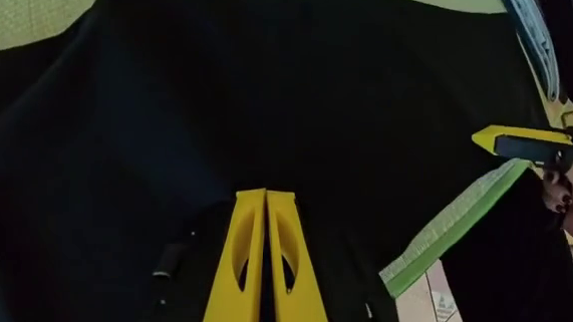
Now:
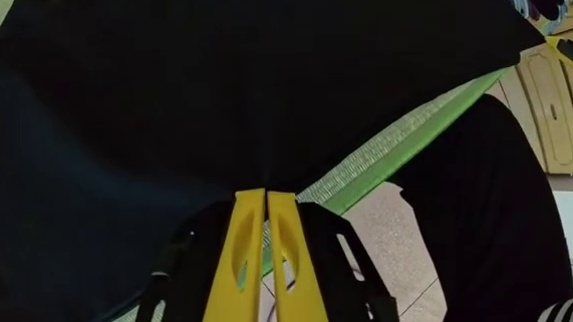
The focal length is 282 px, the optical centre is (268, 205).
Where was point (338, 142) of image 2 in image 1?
[436, 200]
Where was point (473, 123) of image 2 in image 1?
[518, 194]
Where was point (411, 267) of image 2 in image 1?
[411, 321]
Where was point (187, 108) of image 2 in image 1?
[328, 140]
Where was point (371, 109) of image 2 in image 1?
[458, 173]
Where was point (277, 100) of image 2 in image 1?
[399, 151]
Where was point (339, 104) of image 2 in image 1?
[439, 165]
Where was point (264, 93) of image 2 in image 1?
[390, 142]
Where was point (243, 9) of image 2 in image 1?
[373, 55]
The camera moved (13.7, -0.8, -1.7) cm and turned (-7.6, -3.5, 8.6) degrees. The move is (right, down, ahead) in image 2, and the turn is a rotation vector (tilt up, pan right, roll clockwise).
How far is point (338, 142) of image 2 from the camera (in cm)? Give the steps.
Match in image 1: (436, 200)
Lens distortion: too large to triangulate
Depth ≈ 30.5 cm
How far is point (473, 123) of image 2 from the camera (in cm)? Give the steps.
Match in image 1: (518, 194)
Lens distortion: too large to triangulate
Depth ≈ 36.8 cm
